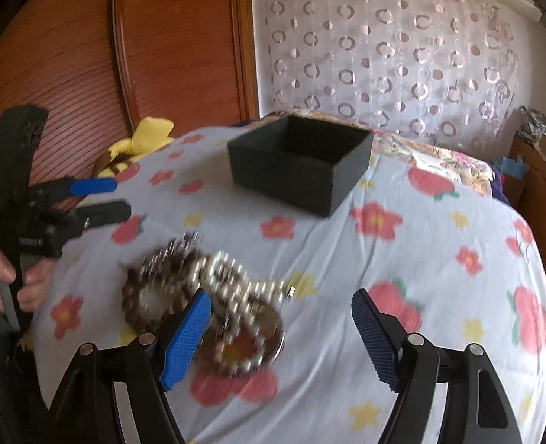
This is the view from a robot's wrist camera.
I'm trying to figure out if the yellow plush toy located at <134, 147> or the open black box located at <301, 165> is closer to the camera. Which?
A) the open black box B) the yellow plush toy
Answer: A
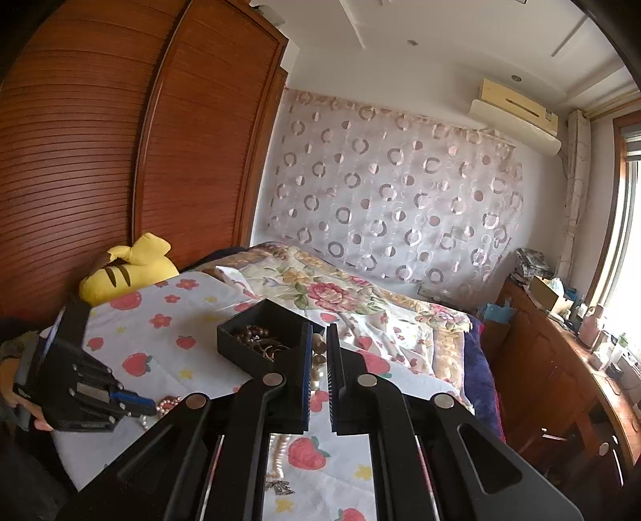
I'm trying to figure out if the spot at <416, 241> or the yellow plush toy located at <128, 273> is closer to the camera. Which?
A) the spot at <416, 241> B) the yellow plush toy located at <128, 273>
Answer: B
